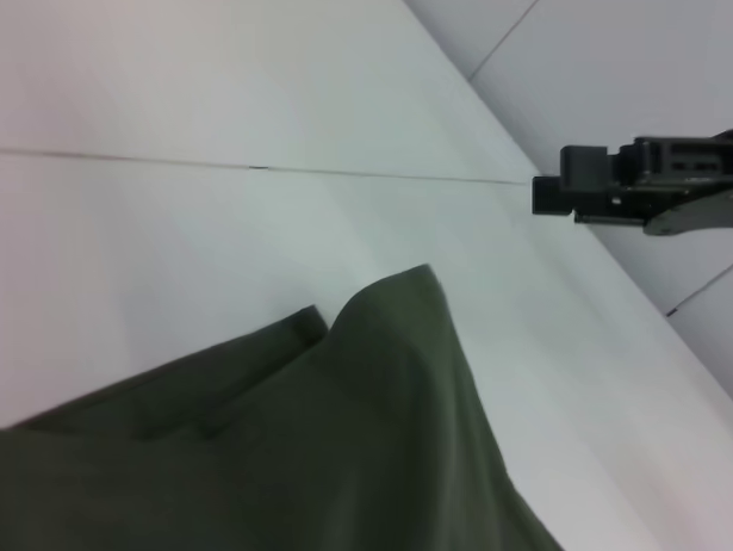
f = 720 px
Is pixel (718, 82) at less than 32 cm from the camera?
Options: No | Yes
No
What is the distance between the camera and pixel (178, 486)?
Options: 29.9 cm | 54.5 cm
29.9 cm
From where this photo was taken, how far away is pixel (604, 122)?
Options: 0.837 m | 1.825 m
0.837 m
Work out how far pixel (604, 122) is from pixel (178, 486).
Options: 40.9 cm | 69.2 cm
69.2 cm
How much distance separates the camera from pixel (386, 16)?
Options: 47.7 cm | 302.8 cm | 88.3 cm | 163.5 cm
88.3 cm
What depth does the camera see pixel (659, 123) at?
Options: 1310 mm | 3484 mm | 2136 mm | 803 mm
803 mm
